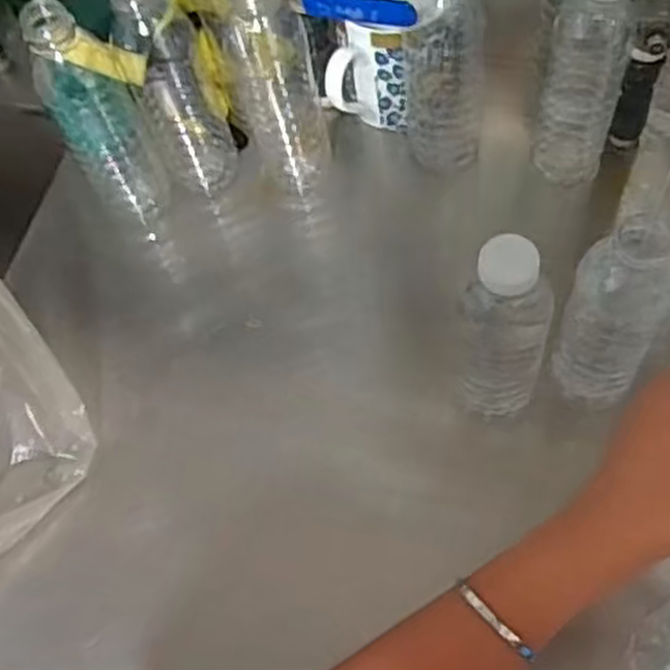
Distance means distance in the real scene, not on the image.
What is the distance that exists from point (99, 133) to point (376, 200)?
0.735 feet

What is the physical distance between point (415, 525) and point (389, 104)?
13.18 inches

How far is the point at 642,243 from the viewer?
16.32 inches

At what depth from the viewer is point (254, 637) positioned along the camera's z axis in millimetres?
535

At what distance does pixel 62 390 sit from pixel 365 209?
0.979 feet

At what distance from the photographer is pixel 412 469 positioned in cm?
57.7

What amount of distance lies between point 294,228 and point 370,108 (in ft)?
0.384

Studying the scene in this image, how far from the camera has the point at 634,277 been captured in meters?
0.424

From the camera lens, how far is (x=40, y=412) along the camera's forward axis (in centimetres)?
59.1

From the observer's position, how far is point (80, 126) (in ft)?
2.034

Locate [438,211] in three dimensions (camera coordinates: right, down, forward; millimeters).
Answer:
(91, -104, 694)

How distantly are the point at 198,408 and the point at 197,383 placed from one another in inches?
0.73

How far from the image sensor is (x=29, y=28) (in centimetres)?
55.9

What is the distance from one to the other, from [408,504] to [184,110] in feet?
1.128

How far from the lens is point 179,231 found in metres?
0.739

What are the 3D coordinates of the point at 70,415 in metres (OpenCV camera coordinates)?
(-0.184, 0.059, 0.581)

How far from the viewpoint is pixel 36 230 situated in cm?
68.5

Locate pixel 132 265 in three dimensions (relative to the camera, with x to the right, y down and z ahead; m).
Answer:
(-0.160, -0.053, 0.671)
